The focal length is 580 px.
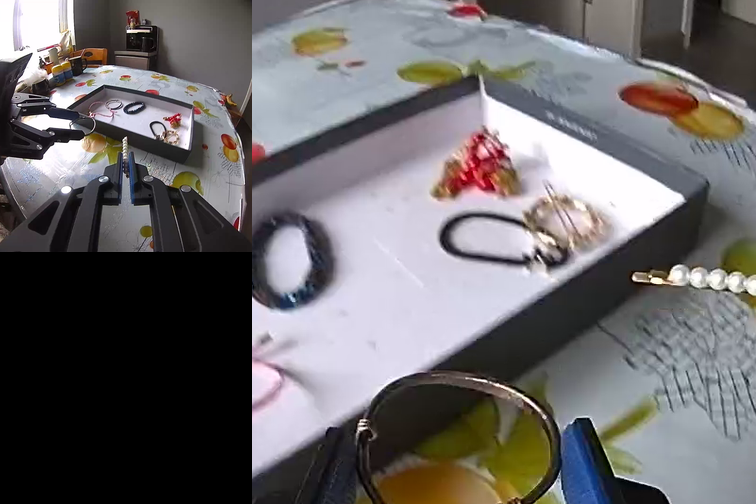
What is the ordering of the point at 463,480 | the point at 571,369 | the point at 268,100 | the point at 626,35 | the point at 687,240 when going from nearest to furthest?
the point at 463,480 < the point at 571,369 < the point at 687,240 < the point at 268,100 < the point at 626,35

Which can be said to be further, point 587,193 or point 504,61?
point 504,61

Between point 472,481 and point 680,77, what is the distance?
14.44 inches

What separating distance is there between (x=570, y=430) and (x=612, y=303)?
13.9cm

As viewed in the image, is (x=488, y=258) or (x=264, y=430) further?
(x=488, y=258)

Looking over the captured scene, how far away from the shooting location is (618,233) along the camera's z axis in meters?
0.29

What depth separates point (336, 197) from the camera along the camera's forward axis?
1.040 feet

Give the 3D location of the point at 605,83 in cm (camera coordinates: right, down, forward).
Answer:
(8.0, -13.2, 43.7)

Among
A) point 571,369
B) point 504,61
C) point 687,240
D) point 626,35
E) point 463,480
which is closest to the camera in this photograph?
point 463,480

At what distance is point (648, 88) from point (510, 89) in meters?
0.15

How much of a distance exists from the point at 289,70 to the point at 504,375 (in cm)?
39.2

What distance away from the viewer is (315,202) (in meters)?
0.31

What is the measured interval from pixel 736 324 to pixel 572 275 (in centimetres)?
9.0

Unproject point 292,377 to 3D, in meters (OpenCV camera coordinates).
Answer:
(-0.086, 0.050, 0.221)

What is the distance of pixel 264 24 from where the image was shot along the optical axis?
1329 mm

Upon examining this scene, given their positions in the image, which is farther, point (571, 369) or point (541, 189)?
point (541, 189)

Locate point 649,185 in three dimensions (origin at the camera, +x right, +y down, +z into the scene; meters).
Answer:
(0.073, -0.034, 0.284)

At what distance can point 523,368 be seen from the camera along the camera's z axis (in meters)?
0.22

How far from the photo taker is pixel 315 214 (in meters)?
0.30

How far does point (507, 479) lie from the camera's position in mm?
191

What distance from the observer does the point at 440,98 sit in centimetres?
34.0

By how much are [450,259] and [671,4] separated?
252.4 centimetres

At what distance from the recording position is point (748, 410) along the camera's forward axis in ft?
0.69
